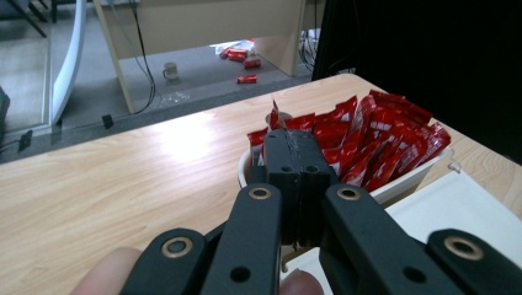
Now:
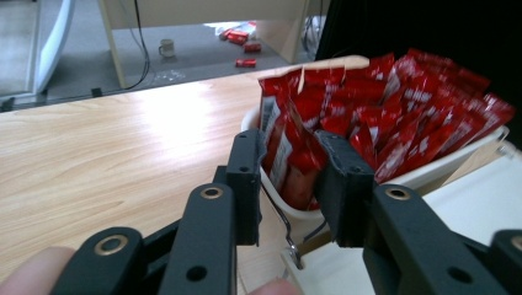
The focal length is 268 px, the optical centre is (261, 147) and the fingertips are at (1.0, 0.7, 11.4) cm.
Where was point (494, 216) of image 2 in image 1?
[443, 222]
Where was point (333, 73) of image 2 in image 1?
[305, 119]
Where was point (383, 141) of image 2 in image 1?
[343, 174]
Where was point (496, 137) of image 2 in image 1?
[443, 156]
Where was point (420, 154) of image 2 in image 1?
[377, 178]
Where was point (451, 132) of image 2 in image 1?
[404, 156]
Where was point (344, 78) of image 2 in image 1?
[314, 122]
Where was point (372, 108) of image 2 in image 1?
[333, 149]
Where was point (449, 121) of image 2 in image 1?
[403, 147]
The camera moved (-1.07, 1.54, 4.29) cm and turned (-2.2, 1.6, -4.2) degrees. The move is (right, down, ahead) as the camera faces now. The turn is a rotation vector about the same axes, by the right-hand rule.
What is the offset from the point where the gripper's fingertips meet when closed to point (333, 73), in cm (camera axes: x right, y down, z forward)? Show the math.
Same point in image 1: (305, 119)
Lens distortion: small
Without the rotation = (305, 119) rotated by (2.2, -1.6, 4.2) degrees = (300, 112)
Disparity in y = 112 - 73 = 39 px
Pixels from centre = 112 - 147 = -35 px
Depth = (focal length * move down - pixels from centre * move ahead) / disparity = (268 * 1.54 - (-35) * 4.29) / 39 = (412.72 - (-150.15)) / 39 = 562.87 / 39 = 14.4 cm
Right of the camera = (x - centre x) * depth / focal length = (333 - 261) * 14.4 / 268 = 3.9 cm
Down from the camera = (y - centre y) * depth / focal length = (73 - 147) * 14.4 / 268 = -4.0 cm
From the fingertips = (right, down, depth) - fingertips = (3.9, -4.0, 14.4) - (1.0, 0.7, 11.4) = (2.9, -4.7, 3.0) cm
If I closed now, would that point be between the fingertips? no
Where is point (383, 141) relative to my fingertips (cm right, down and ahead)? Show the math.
Same point in image 1: (343, 174)
Lens distortion: small
Without the rotation = (343, 174) rotated by (2.2, -1.6, 4.2) degrees = (333, 169)
Disparity in x = 333 - 383 = -50 px
Pixels from centre = 333 - 261 = 72 px
Depth = (focal length * move right - pixels from centre * move ahead) / disparity = (268 * (-1.07) - 72 * 4.29) / (-50) = (-286.76 - 308.88) / (-50) = -595.64 / (-50) = 11.9 cm
Right of the camera = (x - centre x) * depth / focal length = (383 - 261) * 11.9 / 268 = 5.4 cm
Down from the camera = (y - centre y) * depth / focal length = (141 - 147) * 11.9 / 268 = -0.3 cm
From the fingertips = (right, down, depth) - fingertips = (5.4, -0.3, 11.9) - (1.0, 0.7, 11.4) = (4.4, -1.0, 0.5) cm
If I closed now, would that point be between the fingertips? maybe
